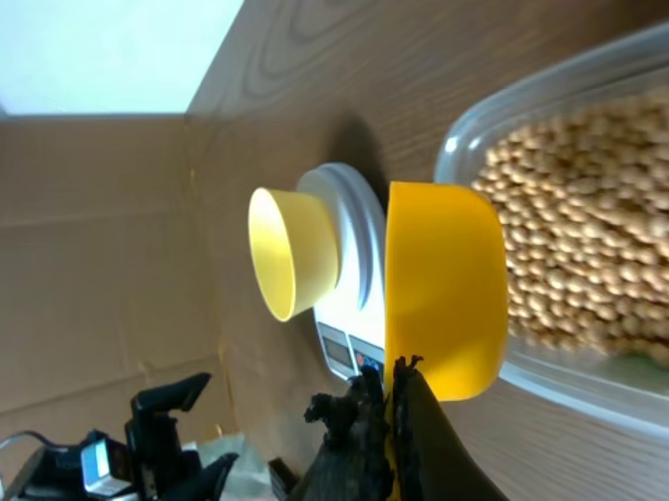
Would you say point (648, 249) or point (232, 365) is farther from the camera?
point (232, 365)

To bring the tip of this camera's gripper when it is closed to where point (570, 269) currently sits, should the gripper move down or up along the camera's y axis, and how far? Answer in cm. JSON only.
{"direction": "up", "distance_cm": 2.7}

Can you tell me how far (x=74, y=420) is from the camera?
41.22 inches

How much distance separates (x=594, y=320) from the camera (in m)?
0.16

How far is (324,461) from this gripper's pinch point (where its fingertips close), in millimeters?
30

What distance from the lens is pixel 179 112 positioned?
110.9 centimetres

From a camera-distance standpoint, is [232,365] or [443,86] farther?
[232,365]

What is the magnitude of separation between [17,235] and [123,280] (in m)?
0.22

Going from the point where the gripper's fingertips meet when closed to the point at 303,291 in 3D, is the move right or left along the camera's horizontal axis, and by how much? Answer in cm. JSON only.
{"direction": "left", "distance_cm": 3.2}

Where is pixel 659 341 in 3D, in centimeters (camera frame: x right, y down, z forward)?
(11.3, 3.2, 14.6)

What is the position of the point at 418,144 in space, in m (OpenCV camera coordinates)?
(0.062, -0.078, 0.325)

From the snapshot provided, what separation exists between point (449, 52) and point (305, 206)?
0.541ft

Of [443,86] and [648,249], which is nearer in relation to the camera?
[648,249]

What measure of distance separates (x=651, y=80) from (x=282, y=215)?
27.1 centimetres

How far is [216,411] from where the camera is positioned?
1.18 meters

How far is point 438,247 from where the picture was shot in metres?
0.12

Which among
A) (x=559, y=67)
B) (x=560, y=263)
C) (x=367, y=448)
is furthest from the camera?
(x=560, y=263)

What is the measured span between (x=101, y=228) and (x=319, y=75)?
2.656ft

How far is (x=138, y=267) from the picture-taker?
1096 mm

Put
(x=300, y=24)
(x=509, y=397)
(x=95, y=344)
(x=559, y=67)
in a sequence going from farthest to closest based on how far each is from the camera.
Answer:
(x=95, y=344) → (x=300, y=24) → (x=509, y=397) → (x=559, y=67)

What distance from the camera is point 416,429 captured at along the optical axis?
0.07 meters

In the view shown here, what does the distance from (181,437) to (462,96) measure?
1.12m

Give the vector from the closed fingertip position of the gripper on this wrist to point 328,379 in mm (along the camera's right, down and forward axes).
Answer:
(-15, 124, 466)

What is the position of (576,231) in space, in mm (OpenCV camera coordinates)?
(95, -7, 169)

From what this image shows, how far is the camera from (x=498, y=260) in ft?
0.38

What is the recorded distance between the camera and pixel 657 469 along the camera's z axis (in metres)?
0.20

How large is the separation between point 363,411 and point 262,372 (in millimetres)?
807
